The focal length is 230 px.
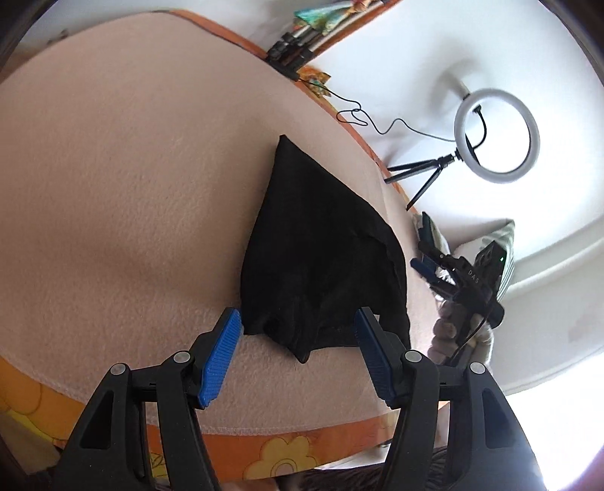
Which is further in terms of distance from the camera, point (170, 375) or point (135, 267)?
point (135, 267)

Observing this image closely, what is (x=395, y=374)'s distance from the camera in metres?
0.068

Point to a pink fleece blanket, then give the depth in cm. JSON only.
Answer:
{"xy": [132, 189], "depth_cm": 12.0}

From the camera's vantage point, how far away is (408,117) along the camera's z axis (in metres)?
0.502

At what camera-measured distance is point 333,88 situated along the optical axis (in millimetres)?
467

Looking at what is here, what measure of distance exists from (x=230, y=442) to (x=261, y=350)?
7.0 centimetres

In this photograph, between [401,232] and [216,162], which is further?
[401,232]

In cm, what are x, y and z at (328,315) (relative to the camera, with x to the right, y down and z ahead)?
(2.7, 5.6, 19.6)

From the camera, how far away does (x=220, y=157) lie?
7.25 inches

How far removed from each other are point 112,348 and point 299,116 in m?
0.375

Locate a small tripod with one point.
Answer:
[496,136]

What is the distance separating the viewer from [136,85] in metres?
0.137

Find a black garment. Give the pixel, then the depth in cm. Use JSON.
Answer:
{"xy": [321, 246], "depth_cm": 21.7}

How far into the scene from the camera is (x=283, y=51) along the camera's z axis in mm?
345

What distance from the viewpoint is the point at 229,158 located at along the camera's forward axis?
0.627 feet

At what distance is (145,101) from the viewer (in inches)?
5.56

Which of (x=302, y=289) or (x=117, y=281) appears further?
(x=302, y=289)

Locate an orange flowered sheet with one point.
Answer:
[283, 457]

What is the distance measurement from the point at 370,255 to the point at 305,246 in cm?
10.3

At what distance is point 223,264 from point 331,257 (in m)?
0.108

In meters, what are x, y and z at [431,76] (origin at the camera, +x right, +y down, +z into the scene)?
(0.330, -0.431, 0.380)
